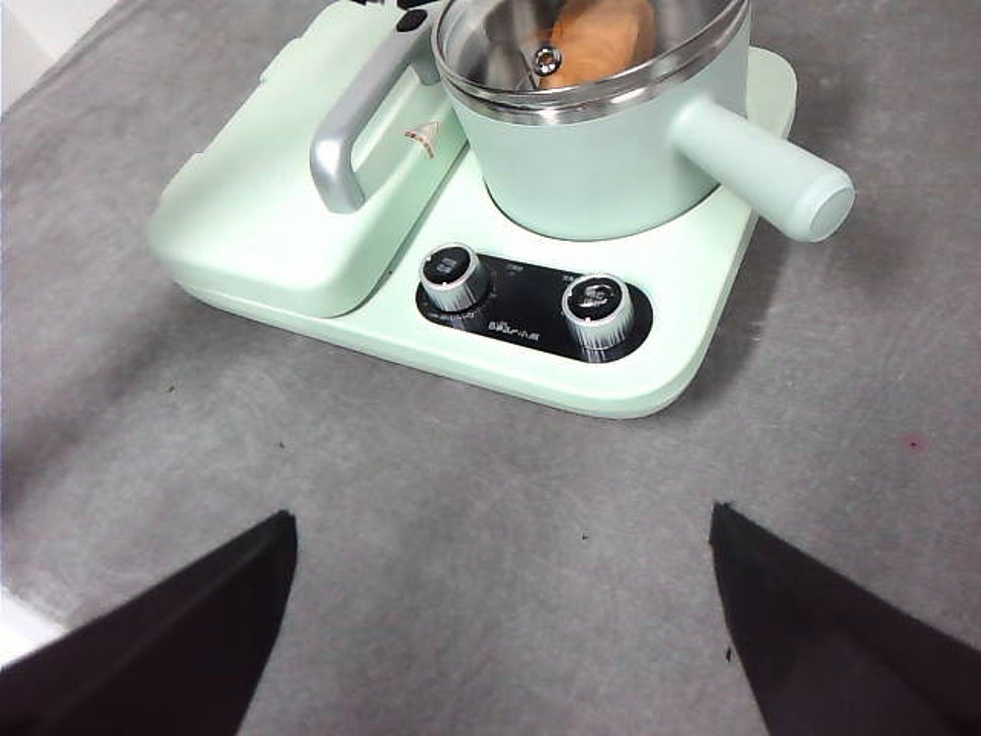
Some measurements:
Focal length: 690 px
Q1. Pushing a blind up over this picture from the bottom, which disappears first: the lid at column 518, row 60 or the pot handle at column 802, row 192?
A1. The pot handle

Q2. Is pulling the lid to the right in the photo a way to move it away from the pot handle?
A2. No

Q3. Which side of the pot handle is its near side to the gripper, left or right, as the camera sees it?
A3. Left

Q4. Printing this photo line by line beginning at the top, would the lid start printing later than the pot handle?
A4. No

